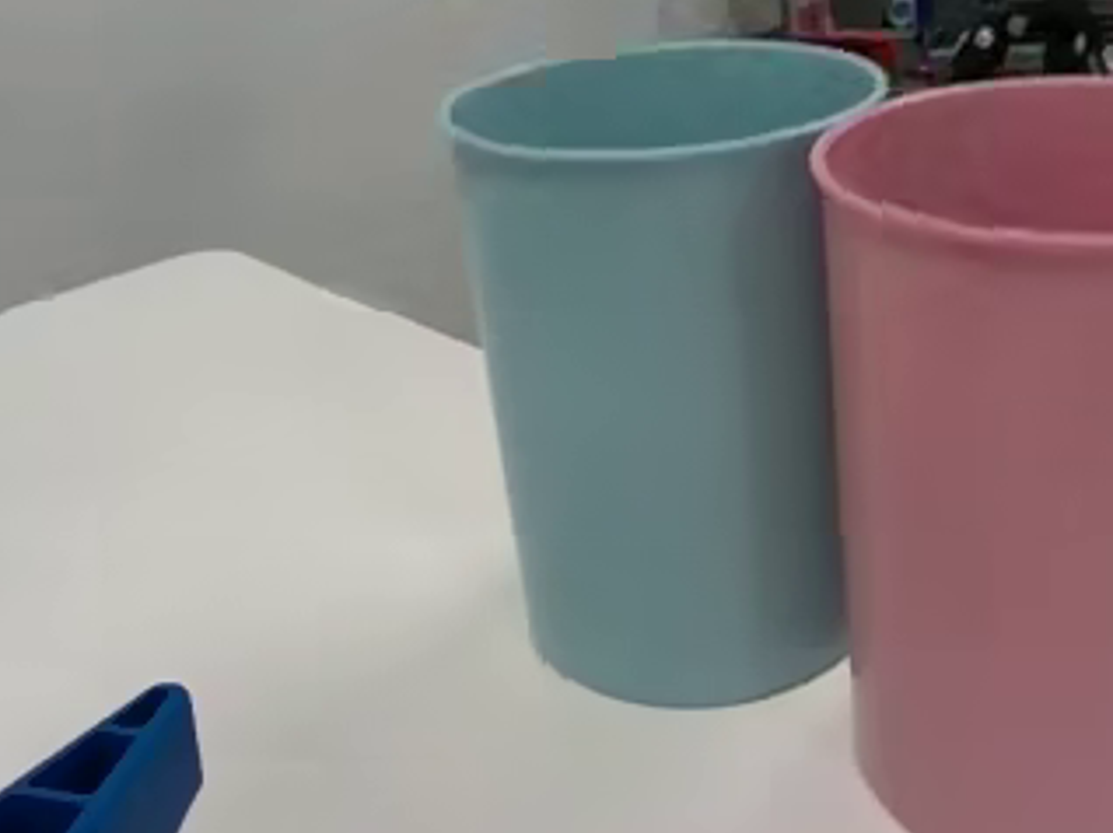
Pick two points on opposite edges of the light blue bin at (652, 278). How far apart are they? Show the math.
True size ≈ 26.6 cm
Edge pixels: (665, 47), (665, 705)
Apparent size = 705 - 47 = 658 px
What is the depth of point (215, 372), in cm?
84.3
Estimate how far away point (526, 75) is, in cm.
55.5
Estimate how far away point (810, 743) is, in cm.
50.2
